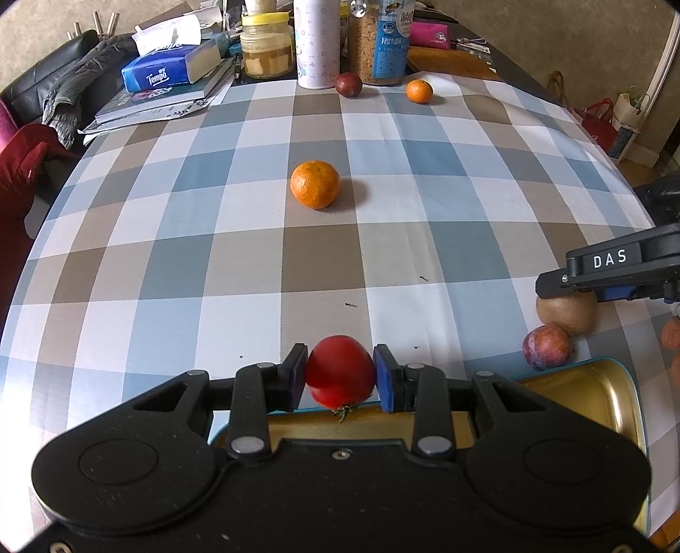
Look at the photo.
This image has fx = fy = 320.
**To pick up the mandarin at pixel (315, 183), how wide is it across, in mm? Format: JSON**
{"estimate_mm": 43}

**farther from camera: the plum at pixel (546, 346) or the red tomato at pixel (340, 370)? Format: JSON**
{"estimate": "plum"}

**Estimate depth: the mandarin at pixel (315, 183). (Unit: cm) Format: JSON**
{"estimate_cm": 25.5}

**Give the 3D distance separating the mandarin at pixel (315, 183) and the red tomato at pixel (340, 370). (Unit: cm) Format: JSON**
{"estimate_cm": 16.9}

